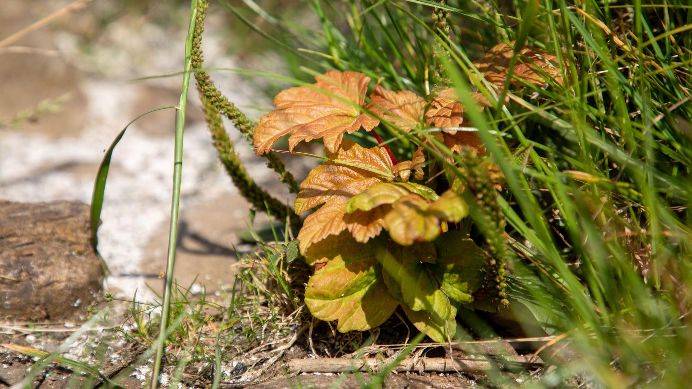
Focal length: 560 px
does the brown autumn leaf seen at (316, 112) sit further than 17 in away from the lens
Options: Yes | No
No
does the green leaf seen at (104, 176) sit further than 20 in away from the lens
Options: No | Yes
No
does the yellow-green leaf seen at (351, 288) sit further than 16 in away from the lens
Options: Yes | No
No
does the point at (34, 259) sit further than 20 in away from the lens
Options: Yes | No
No
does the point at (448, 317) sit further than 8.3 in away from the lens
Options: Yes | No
Yes
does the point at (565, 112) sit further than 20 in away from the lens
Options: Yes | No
No
